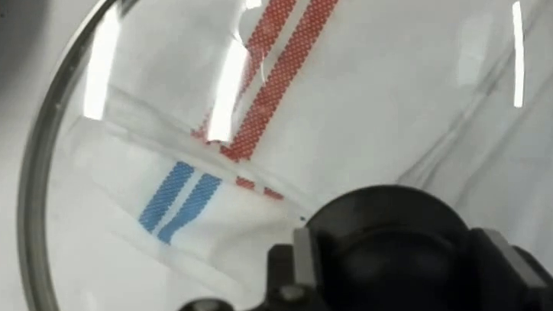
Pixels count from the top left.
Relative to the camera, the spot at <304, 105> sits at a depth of 23.4cm.
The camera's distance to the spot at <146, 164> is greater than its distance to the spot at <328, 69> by 4.8cm.
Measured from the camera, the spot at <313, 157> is 23.7cm away.
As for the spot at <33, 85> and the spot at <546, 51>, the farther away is the spot at <33, 85>.
